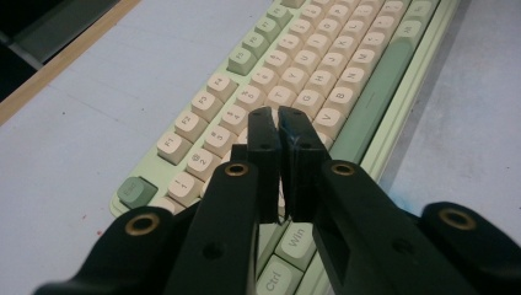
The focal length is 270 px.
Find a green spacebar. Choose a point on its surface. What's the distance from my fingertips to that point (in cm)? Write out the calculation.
Where the fingertips would meet: at (272, 136), depth ≈ 10.8 cm
Green spacebar: at (356, 132), depth ≈ 15.8 cm
Forward = object depth − fingertip depth = 15.8 − 10.8 = 5.0 cm
Right of the fingertips ≈ 5.2 cm
Down from the fingertips ≈ -0.5 cm
Distance = √(forward² + right² + down²) = √(5.0² + 5.2² + (-0.5)²) = 7.2 cm
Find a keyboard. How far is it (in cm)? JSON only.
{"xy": [332, 58], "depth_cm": 18.9}
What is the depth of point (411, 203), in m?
0.156
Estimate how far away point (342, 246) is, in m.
0.073
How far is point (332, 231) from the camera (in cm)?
7.7
